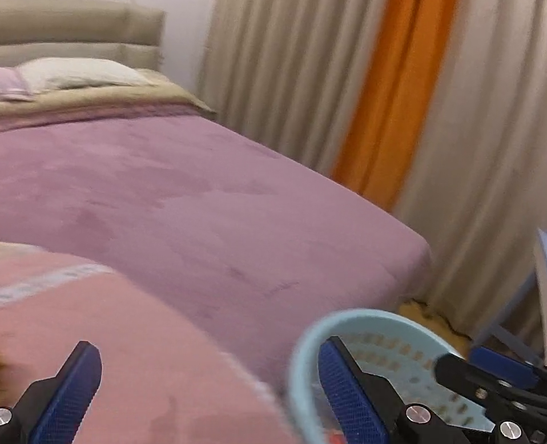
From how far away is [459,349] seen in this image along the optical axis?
1545 mm

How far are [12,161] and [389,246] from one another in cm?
120.3

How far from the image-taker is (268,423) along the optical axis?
22.9 centimetres

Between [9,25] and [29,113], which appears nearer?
[29,113]

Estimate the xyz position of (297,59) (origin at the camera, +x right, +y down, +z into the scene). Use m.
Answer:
(0.178, -0.986, 1.975)

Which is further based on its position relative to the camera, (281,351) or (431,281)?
(431,281)

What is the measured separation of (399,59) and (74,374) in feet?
6.317

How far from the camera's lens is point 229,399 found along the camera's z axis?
23.6 cm

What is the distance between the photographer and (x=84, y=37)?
1.650 m

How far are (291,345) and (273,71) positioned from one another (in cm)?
193.1

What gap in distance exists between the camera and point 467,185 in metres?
1.528

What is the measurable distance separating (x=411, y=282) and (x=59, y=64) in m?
1.789

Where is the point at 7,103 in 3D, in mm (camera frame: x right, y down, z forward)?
(-1037, -520, 1064)

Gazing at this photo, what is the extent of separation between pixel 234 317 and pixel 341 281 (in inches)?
11.95

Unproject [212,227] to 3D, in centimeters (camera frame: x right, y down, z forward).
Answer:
(-14.4, 1.4, 82.6)

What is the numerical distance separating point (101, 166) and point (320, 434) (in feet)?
3.215

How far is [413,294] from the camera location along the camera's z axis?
4.278 ft

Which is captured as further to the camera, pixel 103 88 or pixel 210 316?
pixel 103 88

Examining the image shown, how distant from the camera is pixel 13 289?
0.239 metres

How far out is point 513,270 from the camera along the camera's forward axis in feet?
4.709

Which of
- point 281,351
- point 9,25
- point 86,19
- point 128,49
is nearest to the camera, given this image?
point 281,351

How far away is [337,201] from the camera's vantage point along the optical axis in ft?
4.101

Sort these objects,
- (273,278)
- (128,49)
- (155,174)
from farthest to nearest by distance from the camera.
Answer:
(128,49)
(155,174)
(273,278)
